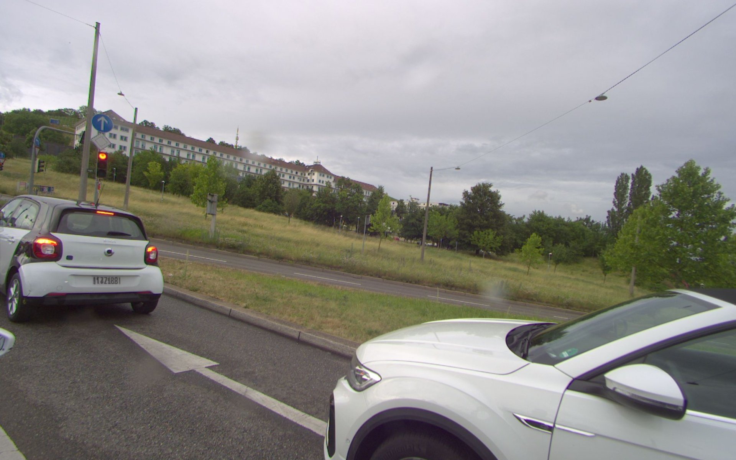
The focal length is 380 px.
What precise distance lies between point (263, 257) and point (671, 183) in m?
29.0

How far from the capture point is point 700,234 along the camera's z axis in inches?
999

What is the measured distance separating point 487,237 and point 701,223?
40.4 m

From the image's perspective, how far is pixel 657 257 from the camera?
2640 centimetres

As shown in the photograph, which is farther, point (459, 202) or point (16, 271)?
point (459, 202)

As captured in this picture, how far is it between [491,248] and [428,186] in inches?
1548

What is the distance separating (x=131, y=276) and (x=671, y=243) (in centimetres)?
3225

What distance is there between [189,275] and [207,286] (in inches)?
79.7

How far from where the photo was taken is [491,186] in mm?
77154

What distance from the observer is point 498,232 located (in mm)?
73843

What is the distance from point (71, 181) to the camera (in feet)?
212

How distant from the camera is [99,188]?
60846 millimetres

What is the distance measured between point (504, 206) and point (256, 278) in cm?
7246

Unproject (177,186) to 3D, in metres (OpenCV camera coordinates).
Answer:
(-37.35, -10.04, 73.64)

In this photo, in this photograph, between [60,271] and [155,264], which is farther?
[155,264]

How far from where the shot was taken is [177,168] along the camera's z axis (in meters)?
74.9

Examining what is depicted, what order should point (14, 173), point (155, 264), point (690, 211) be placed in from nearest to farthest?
point (155, 264) → point (690, 211) → point (14, 173)

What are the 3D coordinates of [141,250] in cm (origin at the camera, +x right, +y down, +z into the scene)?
(-324, 14, 538)

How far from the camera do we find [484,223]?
73.2m

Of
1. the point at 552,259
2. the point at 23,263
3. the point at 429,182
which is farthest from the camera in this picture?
the point at 552,259

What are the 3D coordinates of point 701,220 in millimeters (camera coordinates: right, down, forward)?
(22188, -1304, 25284)

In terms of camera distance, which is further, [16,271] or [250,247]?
[250,247]

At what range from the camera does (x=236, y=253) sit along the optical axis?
2026 centimetres
